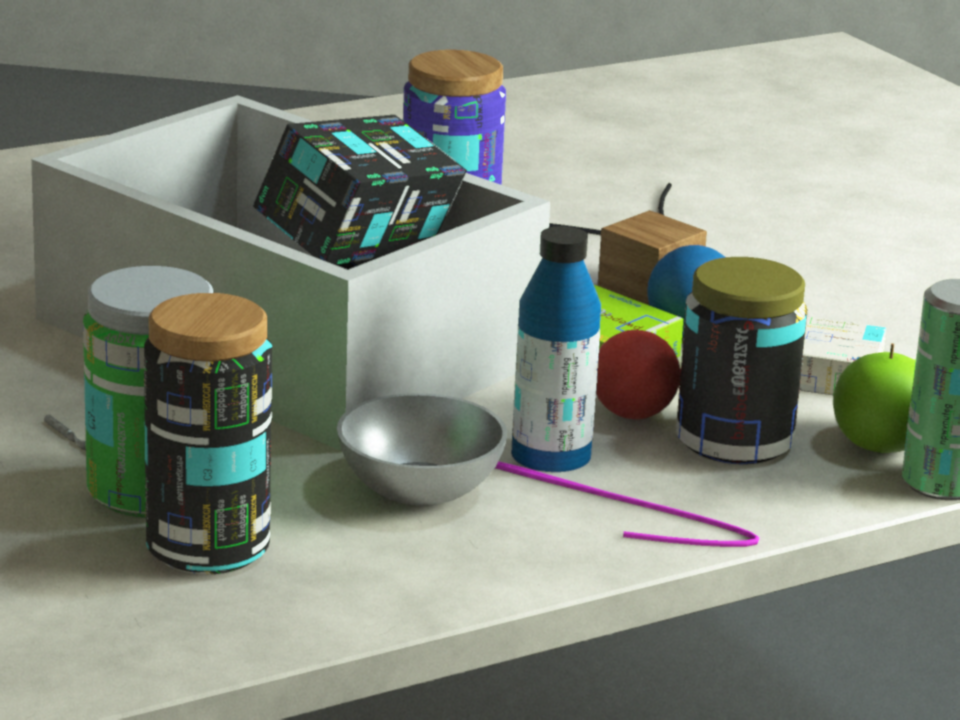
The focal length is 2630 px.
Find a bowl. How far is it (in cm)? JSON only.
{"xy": [421, 443], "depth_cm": 168.3}
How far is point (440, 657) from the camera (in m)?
1.497
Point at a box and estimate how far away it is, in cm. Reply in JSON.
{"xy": [358, 187], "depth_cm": 171.2}
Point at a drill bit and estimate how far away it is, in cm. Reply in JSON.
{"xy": [64, 431], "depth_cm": 169.6}
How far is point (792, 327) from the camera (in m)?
1.669
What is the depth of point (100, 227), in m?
1.792
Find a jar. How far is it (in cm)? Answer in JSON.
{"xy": [207, 433], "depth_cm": 149.8}
